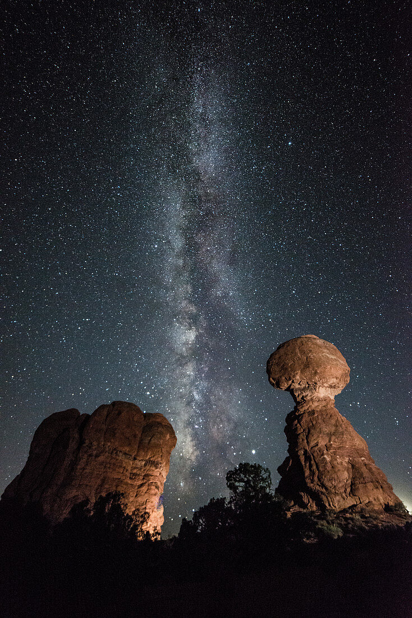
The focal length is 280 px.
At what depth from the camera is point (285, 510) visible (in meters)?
16.4

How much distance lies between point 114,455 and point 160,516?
17.8 feet

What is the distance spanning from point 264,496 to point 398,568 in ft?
22.6

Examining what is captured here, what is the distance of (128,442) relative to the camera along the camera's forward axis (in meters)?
20.4

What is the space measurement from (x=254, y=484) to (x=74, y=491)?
451 inches

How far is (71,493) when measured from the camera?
16625mm

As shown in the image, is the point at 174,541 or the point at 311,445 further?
the point at 311,445

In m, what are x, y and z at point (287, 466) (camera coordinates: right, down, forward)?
(5.76, 11.11, 19.42)

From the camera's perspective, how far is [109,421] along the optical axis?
2081 cm

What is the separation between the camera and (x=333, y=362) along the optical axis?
21.2 meters

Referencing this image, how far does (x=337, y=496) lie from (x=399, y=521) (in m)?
2.97

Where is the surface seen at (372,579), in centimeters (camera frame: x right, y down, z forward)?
(582, 945, 962)

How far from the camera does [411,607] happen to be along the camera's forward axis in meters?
8.79

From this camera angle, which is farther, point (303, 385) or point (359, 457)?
point (303, 385)

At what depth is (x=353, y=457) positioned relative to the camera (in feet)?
56.6

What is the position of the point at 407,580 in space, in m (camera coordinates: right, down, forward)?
(7.22, 9.71, 9.84)

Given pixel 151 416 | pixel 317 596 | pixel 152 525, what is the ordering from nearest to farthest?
pixel 317 596, pixel 152 525, pixel 151 416

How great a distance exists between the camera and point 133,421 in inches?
854

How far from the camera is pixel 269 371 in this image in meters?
22.8

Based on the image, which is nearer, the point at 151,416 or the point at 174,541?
the point at 174,541

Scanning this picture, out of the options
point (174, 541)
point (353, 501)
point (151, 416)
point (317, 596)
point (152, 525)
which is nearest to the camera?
point (317, 596)

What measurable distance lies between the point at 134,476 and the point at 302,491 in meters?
11.2

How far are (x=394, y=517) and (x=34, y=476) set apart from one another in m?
21.4
